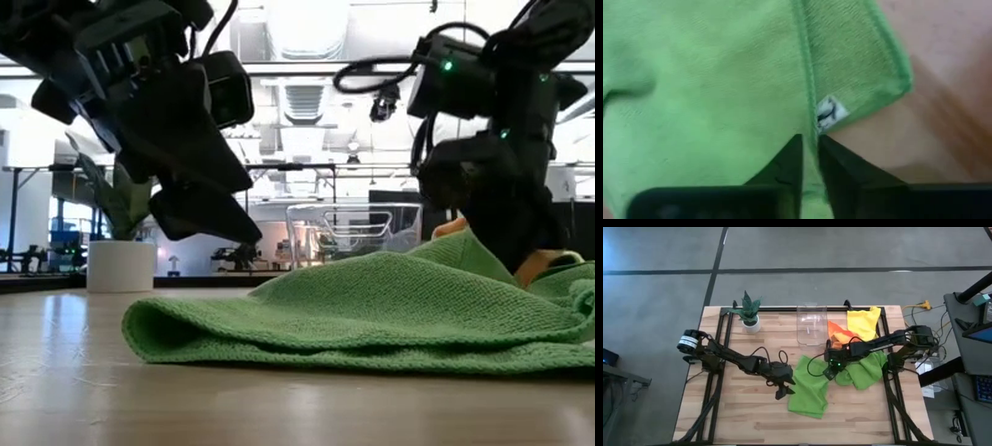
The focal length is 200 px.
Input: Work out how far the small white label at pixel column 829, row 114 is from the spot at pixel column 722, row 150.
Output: approx. 83 mm
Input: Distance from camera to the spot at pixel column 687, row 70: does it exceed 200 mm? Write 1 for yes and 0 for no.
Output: 0
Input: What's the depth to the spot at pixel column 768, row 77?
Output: approx. 123 mm
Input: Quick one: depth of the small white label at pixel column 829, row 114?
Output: approx. 116 mm
